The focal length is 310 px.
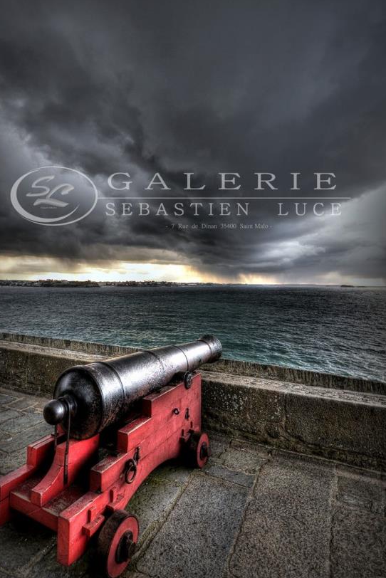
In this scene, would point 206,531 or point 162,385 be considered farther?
point 162,385

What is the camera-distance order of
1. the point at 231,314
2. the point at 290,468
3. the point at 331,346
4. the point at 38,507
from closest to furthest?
the point at 38,507, the point at 290,468, the point at 331,346, the point at 231,314

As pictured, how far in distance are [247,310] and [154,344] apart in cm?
4169

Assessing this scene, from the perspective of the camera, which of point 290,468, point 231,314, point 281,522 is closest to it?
point 281,522

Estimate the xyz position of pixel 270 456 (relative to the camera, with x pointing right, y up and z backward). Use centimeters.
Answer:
(75, -167, -313)

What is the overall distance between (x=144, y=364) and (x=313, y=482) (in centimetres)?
181

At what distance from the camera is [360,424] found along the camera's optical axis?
3.00m

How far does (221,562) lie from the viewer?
1942 mm

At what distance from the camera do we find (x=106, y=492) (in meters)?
1.97

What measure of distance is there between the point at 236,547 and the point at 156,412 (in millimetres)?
976

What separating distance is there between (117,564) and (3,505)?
0.83 meters

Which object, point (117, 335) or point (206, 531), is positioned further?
point (117, 335)

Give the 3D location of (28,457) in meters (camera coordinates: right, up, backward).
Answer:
(-1.14, -1.18, -2.13)

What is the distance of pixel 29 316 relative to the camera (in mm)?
60745

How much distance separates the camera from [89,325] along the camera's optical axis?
45720 mm

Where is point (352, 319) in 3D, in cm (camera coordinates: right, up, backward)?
(2967, -589, -5916)

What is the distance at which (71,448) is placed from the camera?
6.62ft

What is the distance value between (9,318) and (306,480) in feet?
215

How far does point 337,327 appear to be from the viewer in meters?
47.3

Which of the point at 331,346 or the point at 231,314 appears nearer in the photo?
the point at 331,346

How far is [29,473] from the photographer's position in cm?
210

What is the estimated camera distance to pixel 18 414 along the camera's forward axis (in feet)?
13.0

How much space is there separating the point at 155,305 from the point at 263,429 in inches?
2961
